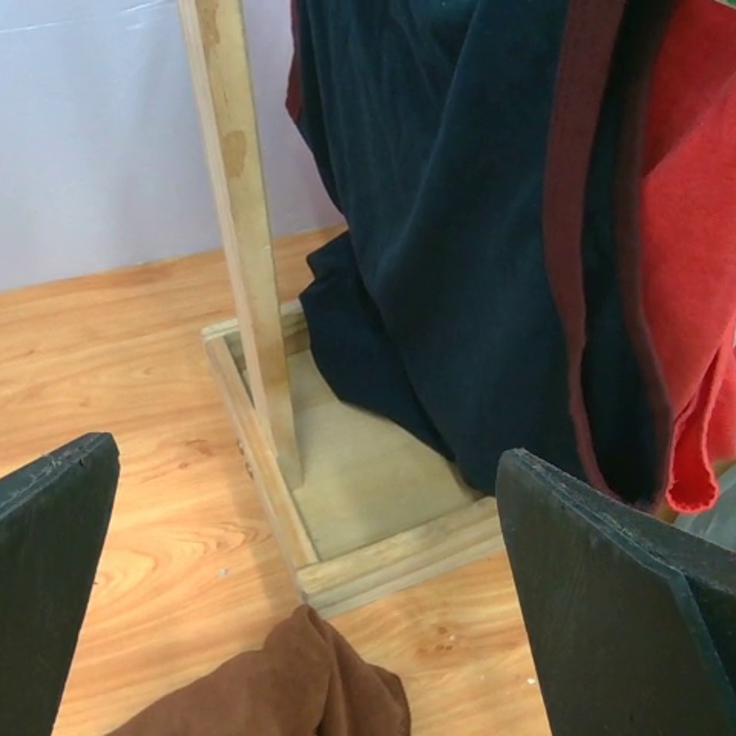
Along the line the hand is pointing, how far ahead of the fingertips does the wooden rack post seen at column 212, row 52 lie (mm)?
about 171 millimeters

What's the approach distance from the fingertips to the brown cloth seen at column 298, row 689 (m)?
about 0.015 meters

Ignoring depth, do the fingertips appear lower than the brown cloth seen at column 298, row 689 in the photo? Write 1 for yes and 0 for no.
0

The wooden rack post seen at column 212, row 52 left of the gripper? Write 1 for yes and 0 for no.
1

